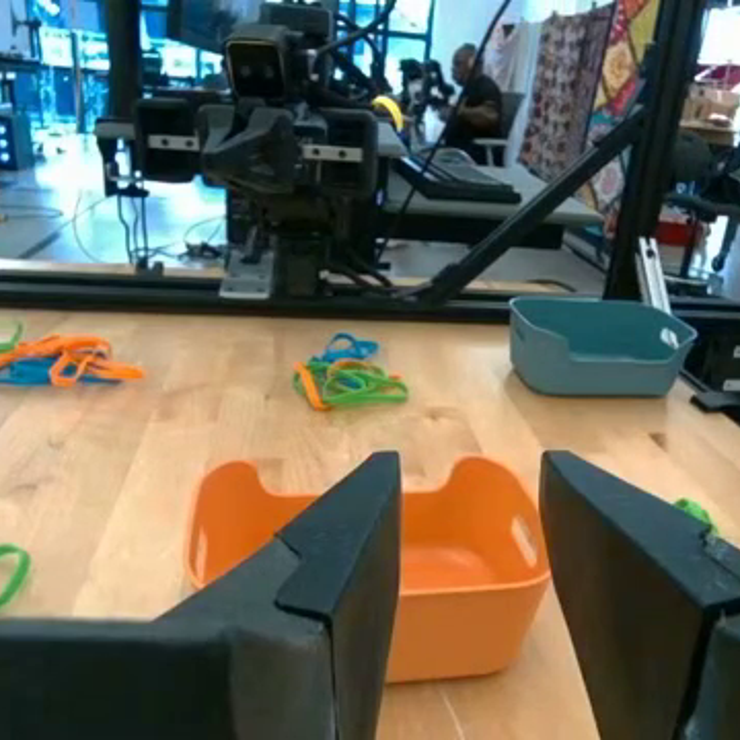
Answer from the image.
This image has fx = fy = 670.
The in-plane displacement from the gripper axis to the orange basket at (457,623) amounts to 1 cm right and 13 cm down.
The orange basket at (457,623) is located 17 cm from the end effector's fingertips.
